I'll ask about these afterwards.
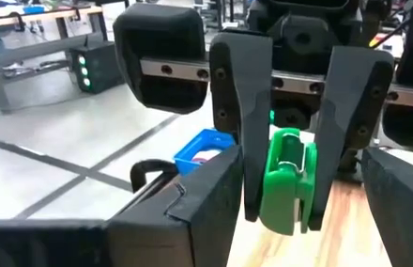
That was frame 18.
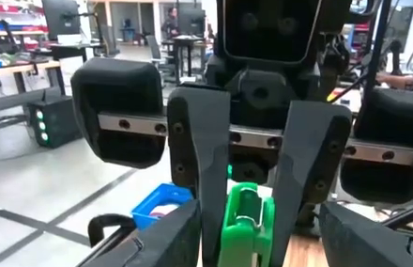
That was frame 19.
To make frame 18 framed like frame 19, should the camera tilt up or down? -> up
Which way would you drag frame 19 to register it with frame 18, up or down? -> up
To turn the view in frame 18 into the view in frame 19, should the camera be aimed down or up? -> up
